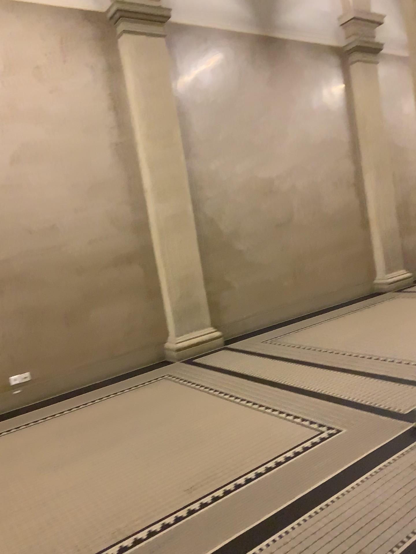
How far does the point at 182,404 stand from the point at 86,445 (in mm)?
911

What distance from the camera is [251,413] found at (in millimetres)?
3660

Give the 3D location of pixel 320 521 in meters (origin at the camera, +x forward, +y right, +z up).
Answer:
(2.18, 0.54, -1.19)

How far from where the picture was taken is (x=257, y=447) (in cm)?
303

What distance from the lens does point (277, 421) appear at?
3.42 meters

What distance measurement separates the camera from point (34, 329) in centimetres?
492

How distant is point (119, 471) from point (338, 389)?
188cm

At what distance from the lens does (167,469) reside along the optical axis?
9.61 ft

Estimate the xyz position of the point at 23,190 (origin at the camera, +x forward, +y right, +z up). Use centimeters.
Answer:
(489, -194, 85)

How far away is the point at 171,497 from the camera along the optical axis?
2.58 m

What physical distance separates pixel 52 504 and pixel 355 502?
173cm

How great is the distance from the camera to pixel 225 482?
8.71 ft

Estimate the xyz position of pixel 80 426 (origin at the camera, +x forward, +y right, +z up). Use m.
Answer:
(3.95, -1.09, -1.33)

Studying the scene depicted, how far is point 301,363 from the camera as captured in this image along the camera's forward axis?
465cm

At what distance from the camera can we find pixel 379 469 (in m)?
2.51
